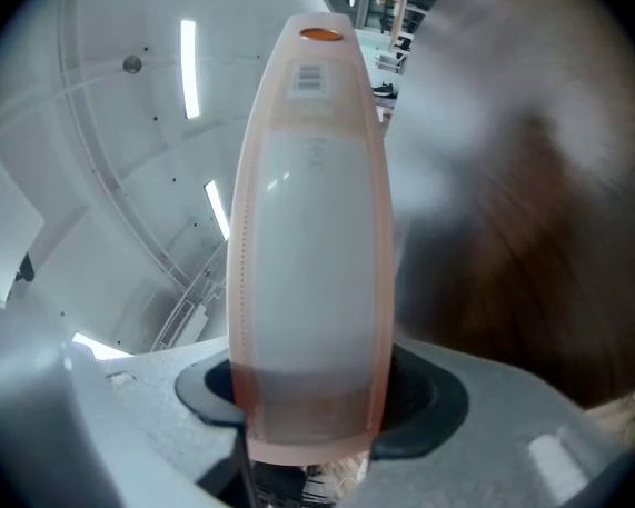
> From this vantage point, how far off is the spot at (198, 308)? Give it in cm. Digits only.
285
> From this vantage point, how far off is the spot at (211, 318)? Give it in cm. Digits only.
318
> From this vantage point, how far off is the spot at (171, 195)? Give it in cm. Digits only.
233
> From this vantage point, how far off is the spot at (200, 242)? Give it in cm. Digits only.
352
> From this vantage point, how far off is the spot at (175, 195)? Give it in cm. Digits only.
241
